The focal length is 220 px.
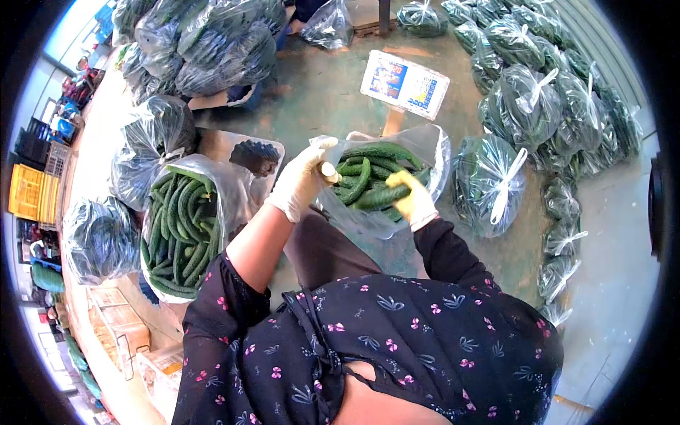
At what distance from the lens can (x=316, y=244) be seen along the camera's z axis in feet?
1.308

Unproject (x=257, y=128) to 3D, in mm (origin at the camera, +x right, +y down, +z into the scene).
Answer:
(-393, -402, 1011)

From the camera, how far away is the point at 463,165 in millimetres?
639

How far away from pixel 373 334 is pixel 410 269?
27.82 inches

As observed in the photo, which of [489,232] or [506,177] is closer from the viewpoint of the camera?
[506,177]

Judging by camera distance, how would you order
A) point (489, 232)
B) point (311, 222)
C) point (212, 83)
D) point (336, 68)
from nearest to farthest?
1. point (311, 222)
2. point (489, 232)
3. point (212, 83)
4. point (336, 68)

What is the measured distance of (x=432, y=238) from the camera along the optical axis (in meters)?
0.394

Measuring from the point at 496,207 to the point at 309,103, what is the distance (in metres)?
0.935

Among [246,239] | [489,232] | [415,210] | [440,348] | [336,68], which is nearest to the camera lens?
[440,348]

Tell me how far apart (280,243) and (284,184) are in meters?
0.092

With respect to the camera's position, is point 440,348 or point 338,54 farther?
point 338,54

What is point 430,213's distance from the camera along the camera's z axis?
1.365 ft

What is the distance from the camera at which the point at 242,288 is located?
0.255 m

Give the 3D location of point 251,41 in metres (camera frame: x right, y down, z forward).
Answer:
(-0.336, -0.674, 0.640)

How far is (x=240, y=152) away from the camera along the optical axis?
0.859 meters

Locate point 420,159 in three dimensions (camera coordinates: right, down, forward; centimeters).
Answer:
(29.2, -16.2, 68.6)

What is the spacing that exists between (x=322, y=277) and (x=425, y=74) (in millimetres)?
585

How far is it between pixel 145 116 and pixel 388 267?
1.180 metres

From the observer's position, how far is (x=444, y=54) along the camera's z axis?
0.934 m

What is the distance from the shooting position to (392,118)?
2.550 feet

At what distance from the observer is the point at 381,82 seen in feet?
1.797

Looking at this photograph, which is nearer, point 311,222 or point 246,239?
point 246,239

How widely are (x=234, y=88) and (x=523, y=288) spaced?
1.831 meters
